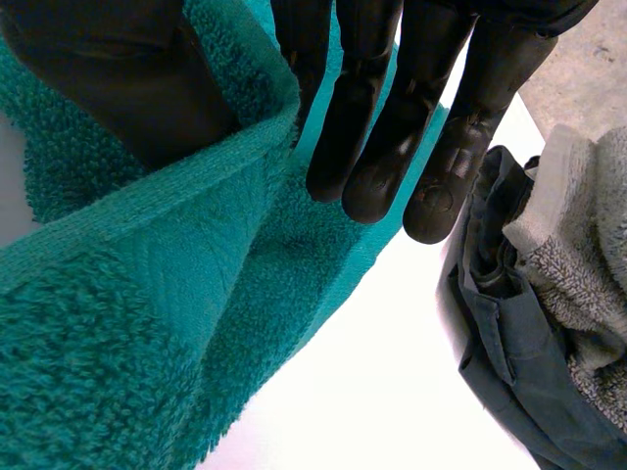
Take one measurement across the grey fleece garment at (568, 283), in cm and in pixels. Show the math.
Physical span ~ 15.9 cm
Opposite edges: (542, 155), (594, 404)
Apparent span = sqrt((594 - 542)**2 + (404 - 155)**2) = 254 px
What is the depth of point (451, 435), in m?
0.211
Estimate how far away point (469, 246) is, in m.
0.261
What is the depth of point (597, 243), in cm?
20.3
